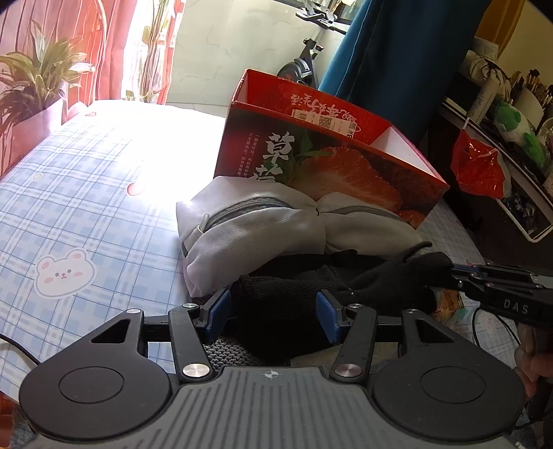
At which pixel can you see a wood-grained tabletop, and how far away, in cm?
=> There isn't a wood-grained tabletop in this view.
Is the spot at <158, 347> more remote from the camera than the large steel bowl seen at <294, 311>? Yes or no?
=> I can't find the large steel bowl in this picture.
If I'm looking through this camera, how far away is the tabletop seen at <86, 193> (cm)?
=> 25.4cm
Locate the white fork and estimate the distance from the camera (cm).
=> I don't see a white fork.
